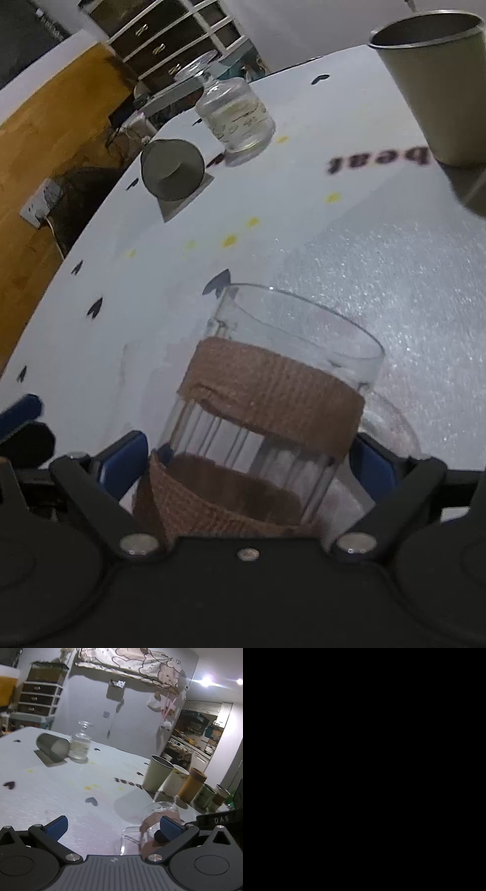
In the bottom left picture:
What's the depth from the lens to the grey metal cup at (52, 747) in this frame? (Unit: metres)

0.35 m

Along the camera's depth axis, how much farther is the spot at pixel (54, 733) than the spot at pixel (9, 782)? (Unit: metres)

0.40 m

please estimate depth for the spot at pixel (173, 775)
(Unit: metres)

0.43 m

